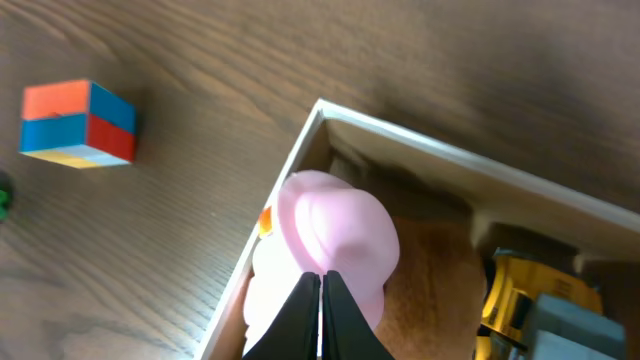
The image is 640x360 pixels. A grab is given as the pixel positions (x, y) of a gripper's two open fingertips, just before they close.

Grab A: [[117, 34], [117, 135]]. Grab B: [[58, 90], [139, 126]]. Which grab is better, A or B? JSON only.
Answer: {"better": "B", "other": "finger_hits_object"}

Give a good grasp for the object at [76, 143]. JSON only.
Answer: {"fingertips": [[44, 172], [139, 110]]}

